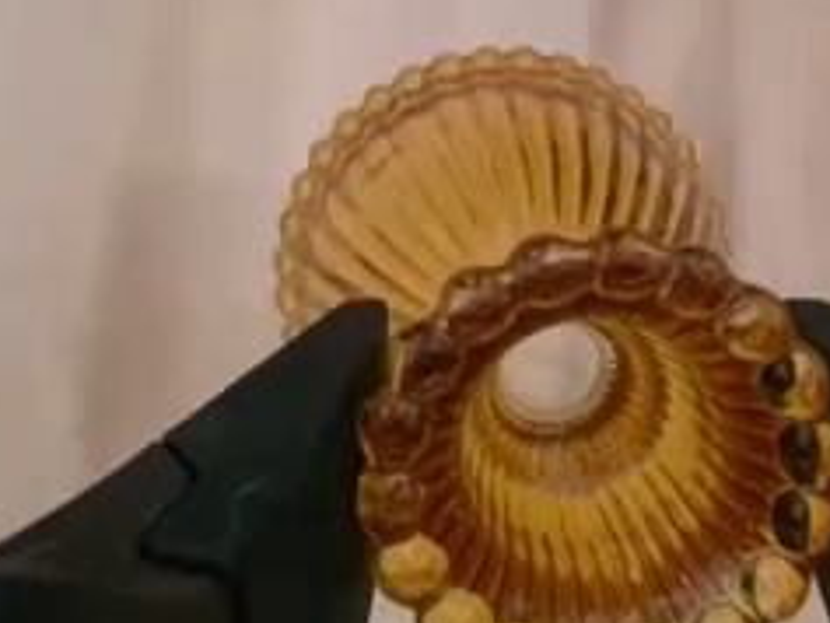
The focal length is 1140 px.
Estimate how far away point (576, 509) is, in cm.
9.8
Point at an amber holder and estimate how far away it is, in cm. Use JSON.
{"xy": [565, 442], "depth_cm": 10.3}
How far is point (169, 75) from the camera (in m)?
0.333
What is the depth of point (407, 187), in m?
0.144
